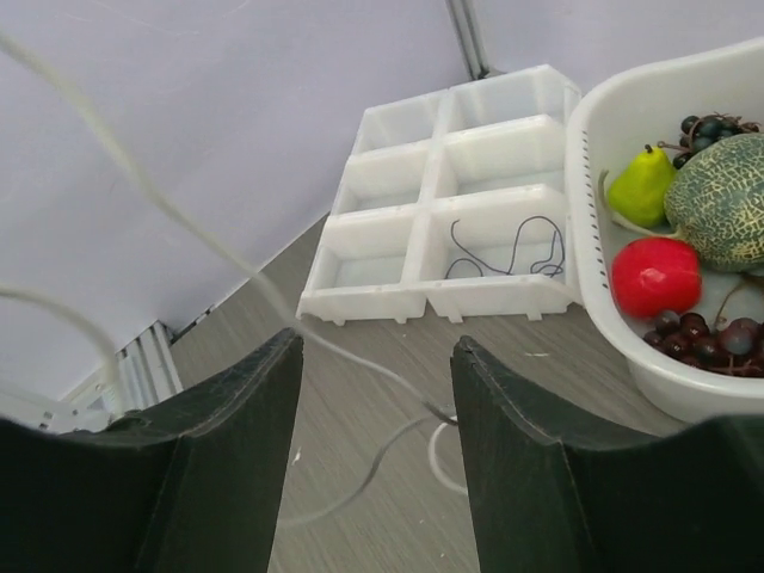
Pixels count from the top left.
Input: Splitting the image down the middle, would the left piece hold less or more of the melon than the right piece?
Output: less
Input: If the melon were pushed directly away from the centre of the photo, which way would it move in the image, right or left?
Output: right
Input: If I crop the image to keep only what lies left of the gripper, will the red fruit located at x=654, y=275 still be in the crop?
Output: no
